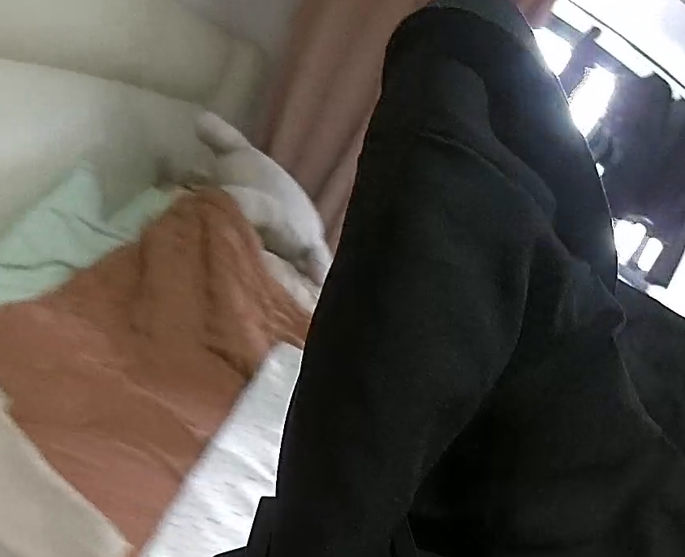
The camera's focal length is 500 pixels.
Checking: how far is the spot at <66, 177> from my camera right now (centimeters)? 86.6 cm
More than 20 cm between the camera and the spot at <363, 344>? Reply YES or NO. NO
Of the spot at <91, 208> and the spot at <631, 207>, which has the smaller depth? The spot at <91, 208>
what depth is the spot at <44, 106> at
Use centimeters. 76.3 cm
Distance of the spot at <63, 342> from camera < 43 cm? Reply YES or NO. NO
